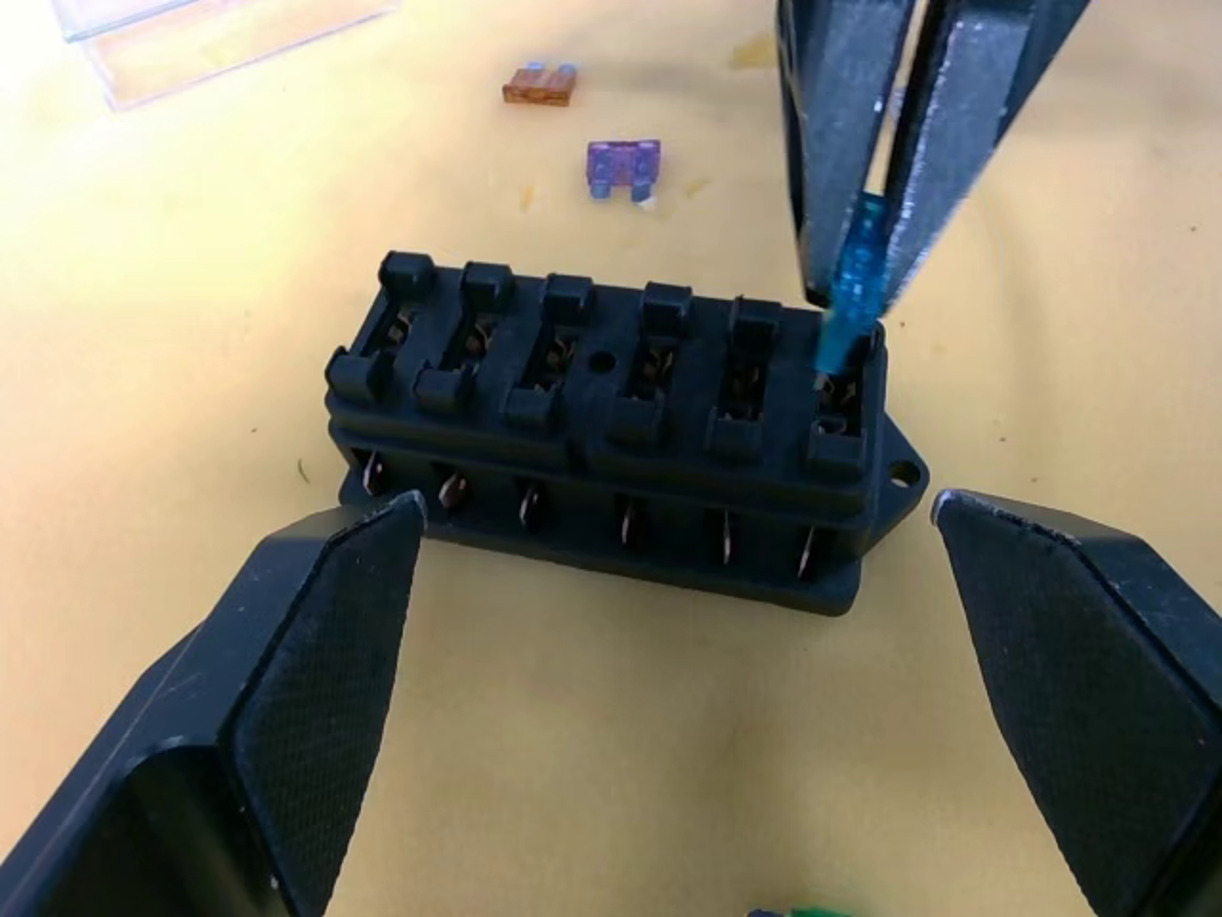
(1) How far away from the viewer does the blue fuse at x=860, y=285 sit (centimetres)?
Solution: It's about 9.2 centimetres away.
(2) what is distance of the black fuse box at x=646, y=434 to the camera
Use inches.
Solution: Approximately 4.6 inches.
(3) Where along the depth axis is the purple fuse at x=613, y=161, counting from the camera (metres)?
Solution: Depth: 0.195 metres.
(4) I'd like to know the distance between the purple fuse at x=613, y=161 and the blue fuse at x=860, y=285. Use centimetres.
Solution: I get 12.0 centimetres.
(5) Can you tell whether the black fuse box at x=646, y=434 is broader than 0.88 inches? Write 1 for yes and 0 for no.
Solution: 1
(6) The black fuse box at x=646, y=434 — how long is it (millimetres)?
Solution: Best guess, 109 millimetres.
